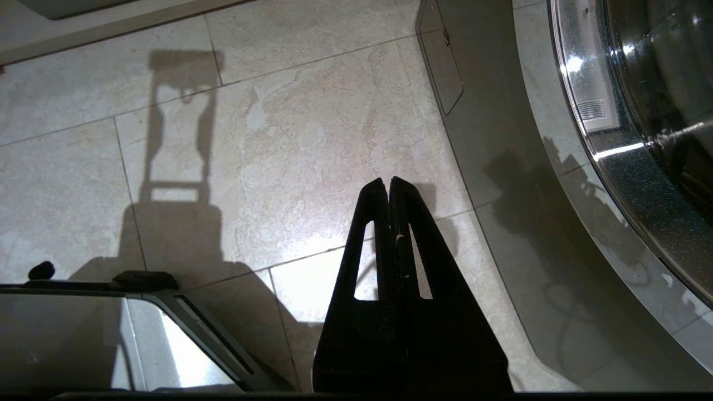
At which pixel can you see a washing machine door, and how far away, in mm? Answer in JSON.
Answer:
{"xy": [640, 112], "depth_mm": 255}

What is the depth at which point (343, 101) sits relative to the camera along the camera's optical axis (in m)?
0.62

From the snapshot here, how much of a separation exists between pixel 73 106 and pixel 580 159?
2.485 feet

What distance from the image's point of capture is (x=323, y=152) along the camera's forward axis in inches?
24.10

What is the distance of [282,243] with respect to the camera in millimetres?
596

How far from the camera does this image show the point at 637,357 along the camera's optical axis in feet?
0.98

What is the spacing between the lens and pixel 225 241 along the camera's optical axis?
0.60 m

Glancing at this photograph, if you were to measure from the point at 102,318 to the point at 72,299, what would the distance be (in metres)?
0.04

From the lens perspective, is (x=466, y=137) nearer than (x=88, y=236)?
Yes

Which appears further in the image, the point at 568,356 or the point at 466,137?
the point at 466,137

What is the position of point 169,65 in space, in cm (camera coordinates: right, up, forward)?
(-33.1, 23.5, 62.8)

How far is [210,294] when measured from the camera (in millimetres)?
587

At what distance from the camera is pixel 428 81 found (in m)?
0.62

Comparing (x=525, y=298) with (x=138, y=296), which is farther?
(x=525, y=298)

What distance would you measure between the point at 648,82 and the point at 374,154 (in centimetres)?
40.0

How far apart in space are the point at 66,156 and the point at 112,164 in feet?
0.27

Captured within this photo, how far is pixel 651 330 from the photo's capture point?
27.0cm

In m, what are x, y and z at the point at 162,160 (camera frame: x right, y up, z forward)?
(-0.333, 0.068, 0.610)
